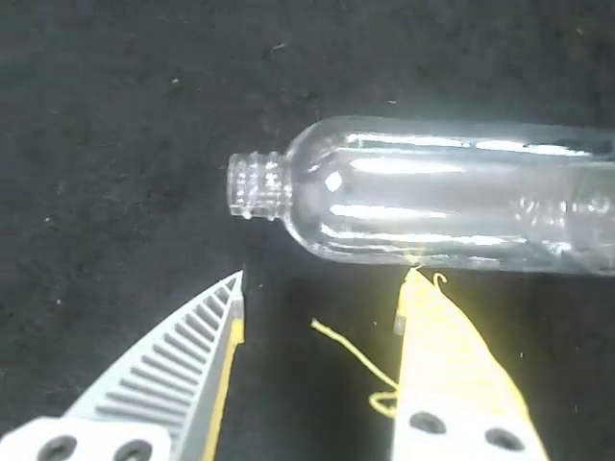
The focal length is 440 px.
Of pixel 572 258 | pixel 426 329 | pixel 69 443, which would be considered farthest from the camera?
pixel 572 258

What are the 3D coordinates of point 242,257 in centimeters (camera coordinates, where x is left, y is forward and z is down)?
(1.9, 15.3, 1.2)

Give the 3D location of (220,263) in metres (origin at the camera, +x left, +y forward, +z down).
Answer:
(0.027, 0.154, 0.014)

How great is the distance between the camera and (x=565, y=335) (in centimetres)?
14.9

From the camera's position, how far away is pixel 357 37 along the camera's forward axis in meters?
0.155

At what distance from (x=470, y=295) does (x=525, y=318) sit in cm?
2.0

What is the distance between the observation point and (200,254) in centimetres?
15.4

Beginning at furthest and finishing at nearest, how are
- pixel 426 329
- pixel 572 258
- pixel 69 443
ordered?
pixel 572 258 → pixel 426 329 → pixel 69 443

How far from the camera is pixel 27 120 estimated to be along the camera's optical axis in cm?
15.7

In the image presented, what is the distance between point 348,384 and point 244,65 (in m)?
0.117

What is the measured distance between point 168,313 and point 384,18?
0.129 m

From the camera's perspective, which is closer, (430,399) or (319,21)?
(430,399)

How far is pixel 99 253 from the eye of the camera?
6.09 inches

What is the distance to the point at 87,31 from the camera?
0.158 metres

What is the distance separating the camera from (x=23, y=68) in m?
0.158

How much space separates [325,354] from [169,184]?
3.18 inches

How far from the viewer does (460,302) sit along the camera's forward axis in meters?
0.150

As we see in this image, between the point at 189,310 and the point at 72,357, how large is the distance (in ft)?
0.234

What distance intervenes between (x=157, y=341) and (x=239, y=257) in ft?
0.186

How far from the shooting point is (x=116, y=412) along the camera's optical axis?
0.081 meters

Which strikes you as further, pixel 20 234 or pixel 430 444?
pixel 20 234

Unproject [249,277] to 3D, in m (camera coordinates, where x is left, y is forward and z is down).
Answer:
(0.016, 0.153, 0.019)

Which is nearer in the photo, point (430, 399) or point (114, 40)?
point (430, 399)
